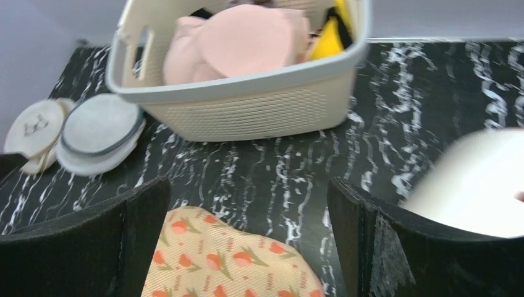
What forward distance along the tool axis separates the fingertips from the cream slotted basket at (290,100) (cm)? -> 21.6 centimetres ahead.
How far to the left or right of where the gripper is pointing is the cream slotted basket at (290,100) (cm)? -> 5.1 centimetres right to line up with the cream slotted basket at (290,100).
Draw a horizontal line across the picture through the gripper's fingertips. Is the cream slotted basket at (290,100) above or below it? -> The cream slotted basket at (290,100) appears above the gripper's fingertips in the picture.
